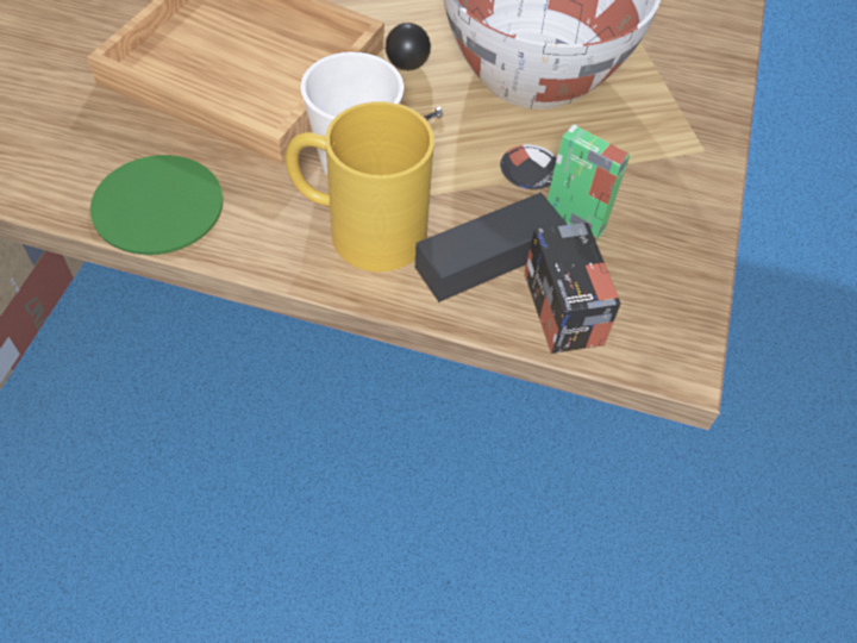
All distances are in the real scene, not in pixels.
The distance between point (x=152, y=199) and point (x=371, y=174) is 18.0 cm.
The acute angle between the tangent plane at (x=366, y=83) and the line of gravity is 8°.
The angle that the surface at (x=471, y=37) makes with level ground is 80°.
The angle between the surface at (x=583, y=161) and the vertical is 0°.
